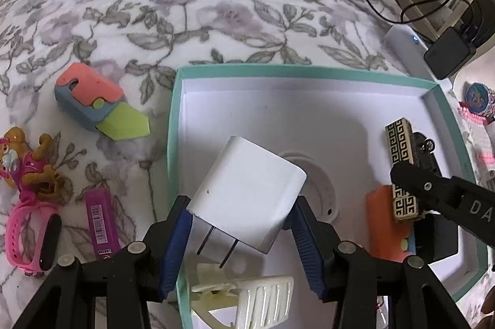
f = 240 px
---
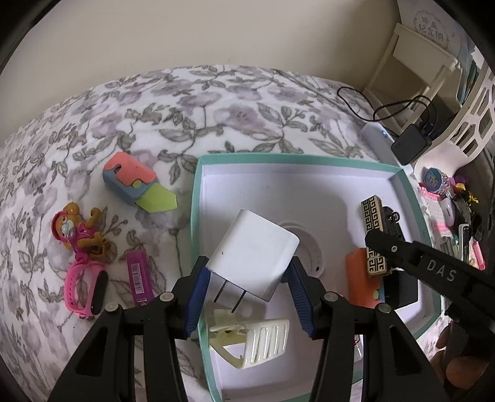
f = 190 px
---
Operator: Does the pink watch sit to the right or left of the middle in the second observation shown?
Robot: Left.
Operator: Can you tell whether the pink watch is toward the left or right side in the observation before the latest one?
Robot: Left.
